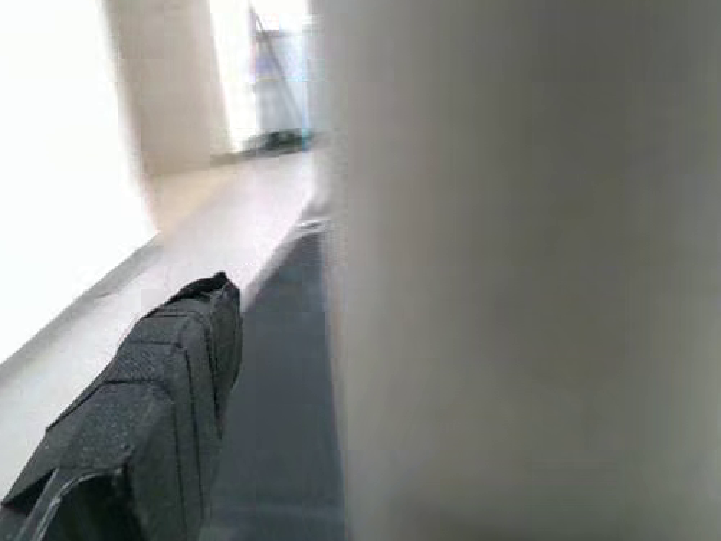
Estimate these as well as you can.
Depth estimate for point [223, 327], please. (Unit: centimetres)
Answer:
9.4 cm
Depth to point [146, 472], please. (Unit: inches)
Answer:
2.5 in
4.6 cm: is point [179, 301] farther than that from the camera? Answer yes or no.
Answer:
yes
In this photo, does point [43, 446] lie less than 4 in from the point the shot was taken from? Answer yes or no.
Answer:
yes
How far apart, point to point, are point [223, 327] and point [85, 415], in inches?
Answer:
1.2 in
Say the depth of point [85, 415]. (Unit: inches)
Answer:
2.6 in
